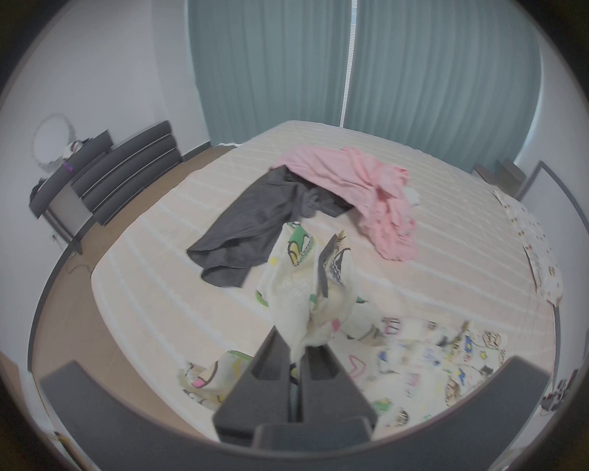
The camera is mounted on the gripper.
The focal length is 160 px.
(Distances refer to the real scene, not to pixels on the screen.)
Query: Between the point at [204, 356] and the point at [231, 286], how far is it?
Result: ~13.2 cm
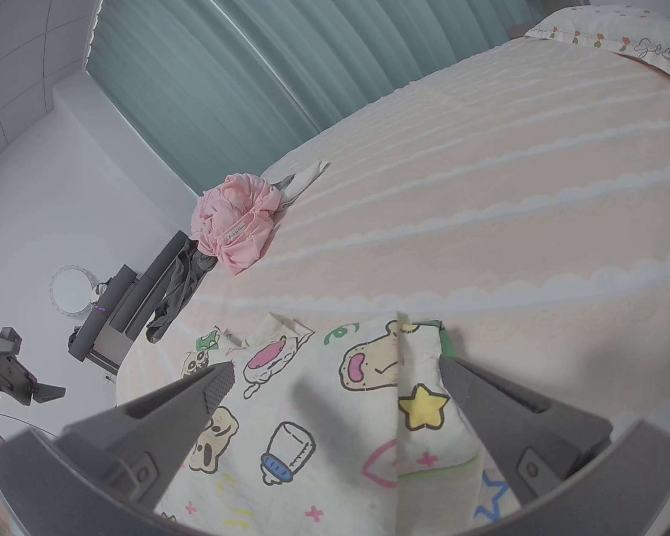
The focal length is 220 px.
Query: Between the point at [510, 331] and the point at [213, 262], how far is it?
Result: ~62.4 cm
